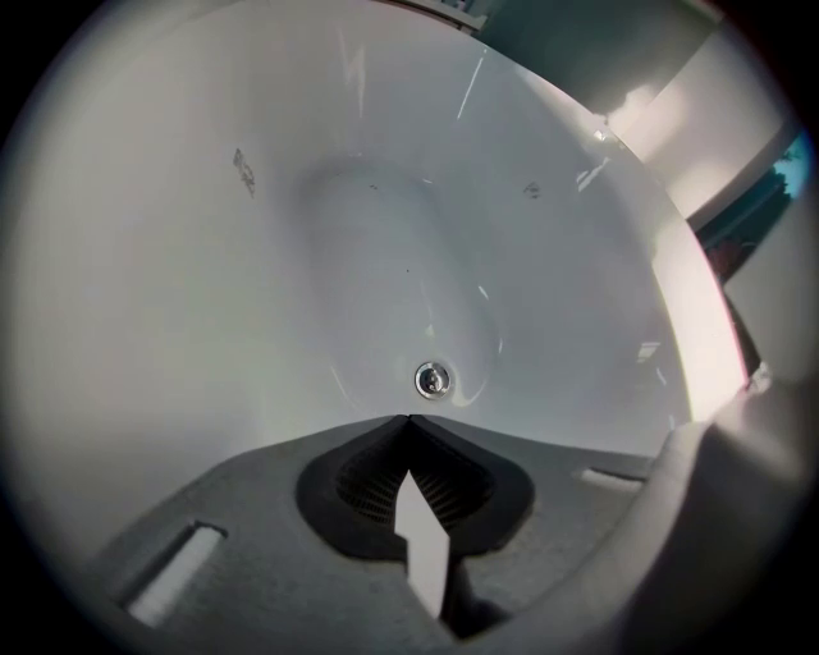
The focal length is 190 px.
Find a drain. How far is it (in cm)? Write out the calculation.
Location: (433, 380)
Edge pixels: (432, 362), (432, 399)
Apparent span = 399 - 362 = 37 px
Real span ≈ 6.8 cm
Distance = focal length · real span / apparent span = 190 · 6.8 / 37 = 34.9 cm
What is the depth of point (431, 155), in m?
0.469
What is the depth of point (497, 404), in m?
0.340
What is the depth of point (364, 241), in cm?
41.0
